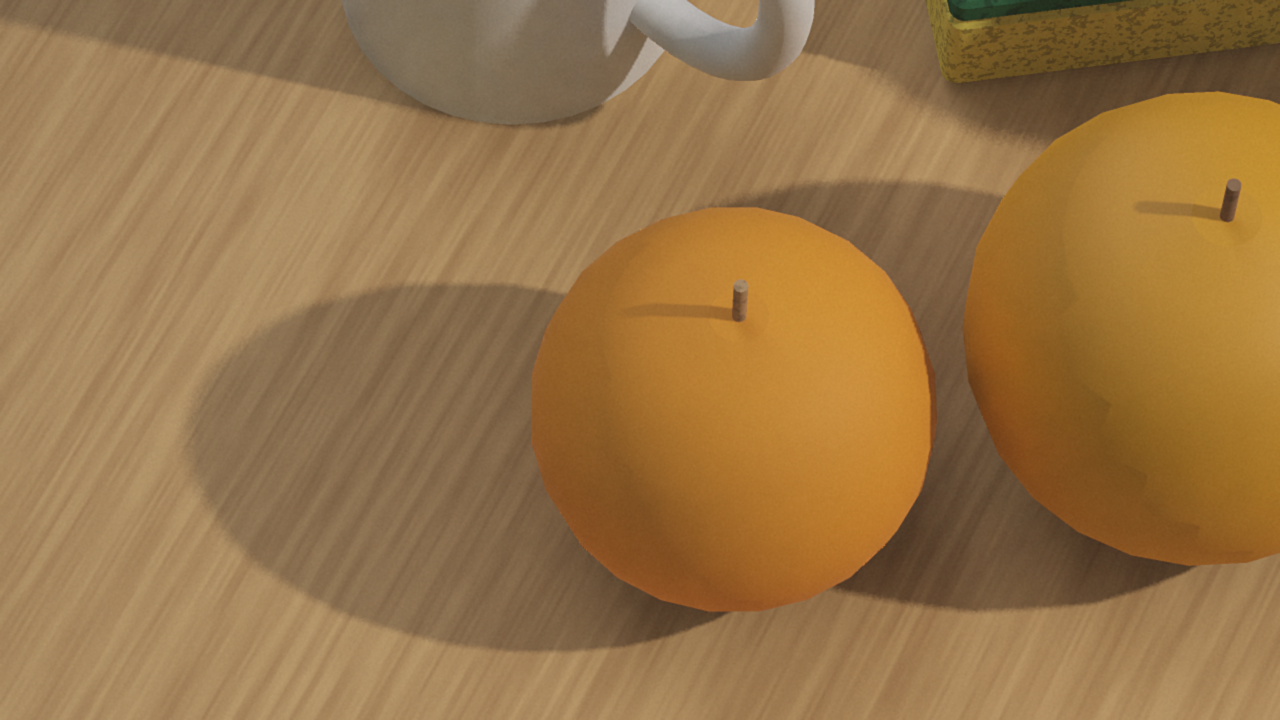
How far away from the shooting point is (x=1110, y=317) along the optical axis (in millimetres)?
828

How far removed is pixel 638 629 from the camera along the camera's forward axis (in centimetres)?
87.7

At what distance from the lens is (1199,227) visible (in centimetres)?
82.9

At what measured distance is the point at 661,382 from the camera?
830 mm

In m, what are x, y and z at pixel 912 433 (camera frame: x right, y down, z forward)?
(0.047, 0.013, 0.843)

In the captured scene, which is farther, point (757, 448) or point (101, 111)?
point (101, 111)

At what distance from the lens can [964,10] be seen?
91.0 cm

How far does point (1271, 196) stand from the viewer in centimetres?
83.3

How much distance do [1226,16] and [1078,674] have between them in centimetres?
13.6

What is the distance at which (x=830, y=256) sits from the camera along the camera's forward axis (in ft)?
2.773

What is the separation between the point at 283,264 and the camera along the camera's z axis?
0.913m

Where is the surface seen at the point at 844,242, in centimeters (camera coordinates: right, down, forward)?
(3.6, -2.1, 85.4)

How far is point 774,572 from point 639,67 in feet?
0.431

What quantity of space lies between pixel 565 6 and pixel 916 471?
0.376 ft

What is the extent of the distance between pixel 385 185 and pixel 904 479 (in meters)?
0.132

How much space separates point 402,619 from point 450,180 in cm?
9.3

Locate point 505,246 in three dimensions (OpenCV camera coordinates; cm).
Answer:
(-2.5, -2.1, 91.5)

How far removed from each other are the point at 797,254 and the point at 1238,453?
83 millimetres

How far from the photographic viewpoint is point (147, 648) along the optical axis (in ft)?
2.866

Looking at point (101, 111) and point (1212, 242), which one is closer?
point (1212, 242)
